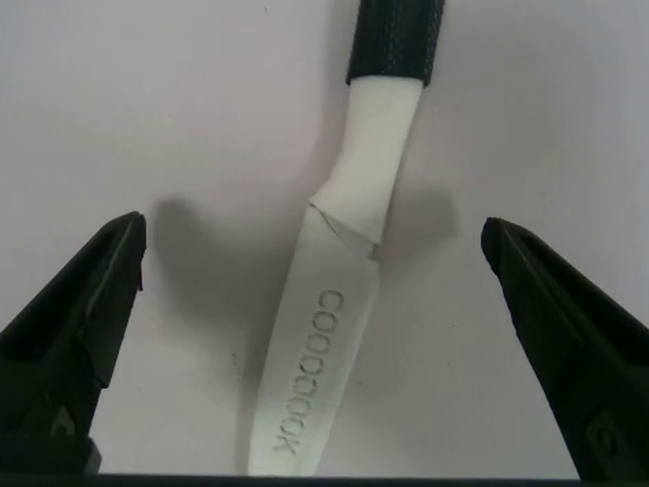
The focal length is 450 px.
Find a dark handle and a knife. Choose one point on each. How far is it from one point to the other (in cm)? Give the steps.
Dark handle: pixel (399, 17), depth ≈ 13.2 cm
Knife: pixel (350, 279), depth ≈ 14.9 cm
Gap across the image ≈ 8.0 cm
Depth gap = 14.9 − 13.2 = 1.7 cm
Total distance = √(gap across the image² + depth gap²) = √(8.0² + 1.7²) = 8.2 cm
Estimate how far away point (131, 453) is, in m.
0.17
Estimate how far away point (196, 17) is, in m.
0.15
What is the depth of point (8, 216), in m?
0.16
